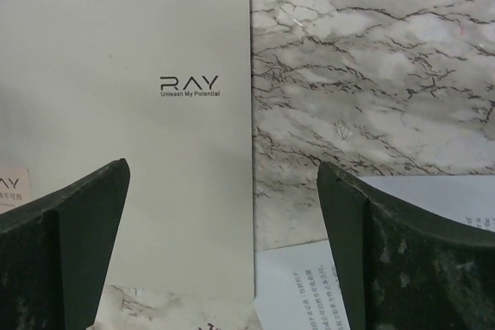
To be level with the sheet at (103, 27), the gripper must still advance 0.124 m.
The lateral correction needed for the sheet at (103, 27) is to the left.
